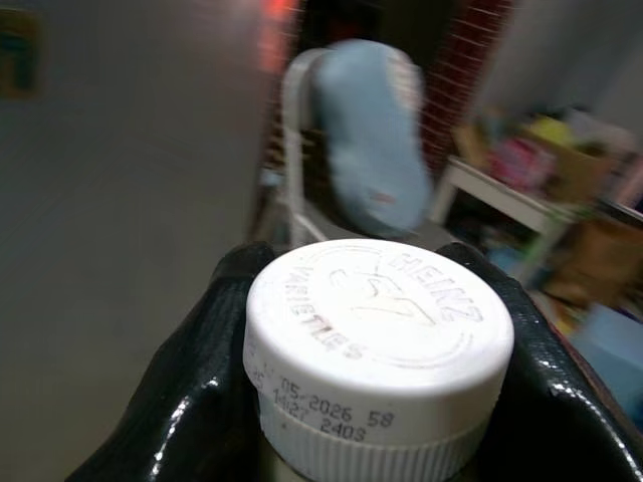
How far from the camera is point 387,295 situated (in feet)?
0.21

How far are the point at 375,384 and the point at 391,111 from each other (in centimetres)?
97.8

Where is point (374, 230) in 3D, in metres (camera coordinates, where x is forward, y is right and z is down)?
(0.930, 0.122, -0.014)

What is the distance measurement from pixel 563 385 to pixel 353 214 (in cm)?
87.4

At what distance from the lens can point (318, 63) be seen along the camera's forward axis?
91.2 cm

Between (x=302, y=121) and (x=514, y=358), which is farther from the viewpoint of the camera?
(x=302, y=121)

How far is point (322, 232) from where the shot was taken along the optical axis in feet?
2.99

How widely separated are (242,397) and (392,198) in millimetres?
910

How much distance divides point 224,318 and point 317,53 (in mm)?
968

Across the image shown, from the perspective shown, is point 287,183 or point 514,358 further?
point 287,183

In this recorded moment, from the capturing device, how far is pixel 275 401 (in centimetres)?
5.6

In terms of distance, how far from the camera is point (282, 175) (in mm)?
978

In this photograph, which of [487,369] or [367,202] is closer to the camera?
[487,369]

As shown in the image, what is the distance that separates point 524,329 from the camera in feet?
0.21

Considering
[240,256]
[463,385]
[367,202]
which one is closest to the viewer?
[463,385]

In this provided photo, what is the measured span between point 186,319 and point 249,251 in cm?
1.9

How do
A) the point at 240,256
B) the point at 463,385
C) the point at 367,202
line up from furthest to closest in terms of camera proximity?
the point at 367,202 → the point at 240,256 → the point at 463,385

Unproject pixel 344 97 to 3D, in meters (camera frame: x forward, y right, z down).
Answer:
(0.898, 0.052, -0.309)

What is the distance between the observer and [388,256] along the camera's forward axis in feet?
0.24

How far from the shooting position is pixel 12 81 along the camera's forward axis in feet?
0.85

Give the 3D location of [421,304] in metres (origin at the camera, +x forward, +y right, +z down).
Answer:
(0.062, 0.015, 0.010)

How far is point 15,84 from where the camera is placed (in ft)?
0.85

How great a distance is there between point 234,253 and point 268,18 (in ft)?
1.15
